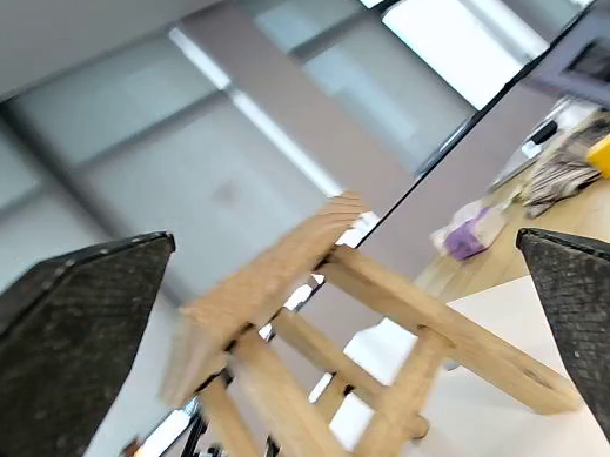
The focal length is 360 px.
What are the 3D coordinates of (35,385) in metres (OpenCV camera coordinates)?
(-0.038, 0.023, 0.055)

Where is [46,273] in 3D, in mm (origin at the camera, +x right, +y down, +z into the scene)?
(-43, 8, 65)

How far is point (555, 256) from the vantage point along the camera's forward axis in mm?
77

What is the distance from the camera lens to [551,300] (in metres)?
0.08

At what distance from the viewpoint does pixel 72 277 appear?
66mm

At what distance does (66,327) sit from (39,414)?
0.01 metres

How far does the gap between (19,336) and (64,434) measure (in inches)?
0.77

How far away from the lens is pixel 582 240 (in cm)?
7.2

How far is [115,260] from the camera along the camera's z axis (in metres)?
0.08

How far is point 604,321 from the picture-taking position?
62mm

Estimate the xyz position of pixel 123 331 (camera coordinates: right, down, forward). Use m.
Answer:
(-0.038, 0.022, 0.080)

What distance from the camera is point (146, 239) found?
0.301 ft

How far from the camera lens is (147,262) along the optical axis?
0.09m

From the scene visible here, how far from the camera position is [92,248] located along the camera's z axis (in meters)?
0.08
